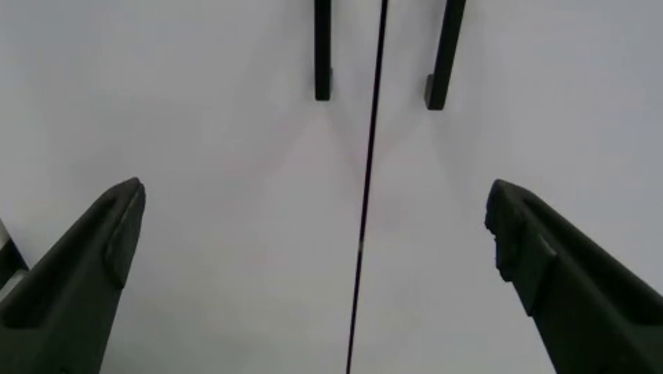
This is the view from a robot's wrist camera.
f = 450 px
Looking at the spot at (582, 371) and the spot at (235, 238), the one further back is the spot at (235, 238).
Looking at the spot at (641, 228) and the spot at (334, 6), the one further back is the spot at (641, 228).
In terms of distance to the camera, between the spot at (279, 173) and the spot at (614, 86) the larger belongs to the spot at (279, 173).
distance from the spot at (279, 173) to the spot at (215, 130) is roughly 2.5 in
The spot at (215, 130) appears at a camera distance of 13.9 in.
